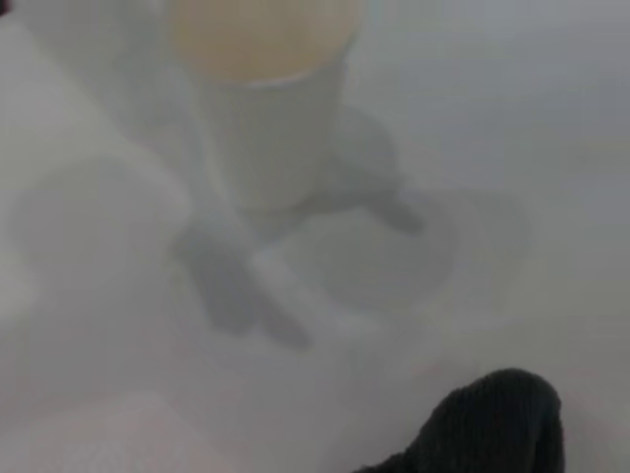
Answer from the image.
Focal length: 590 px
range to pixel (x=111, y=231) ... 27.7 cm
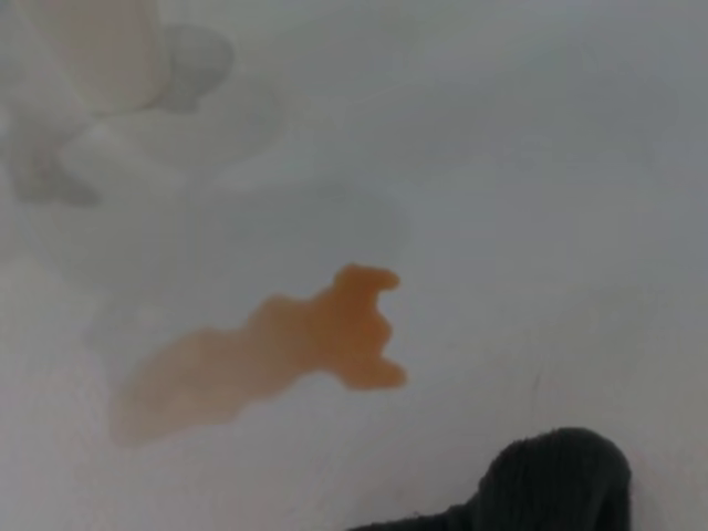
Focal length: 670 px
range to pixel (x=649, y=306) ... 26.9 cm
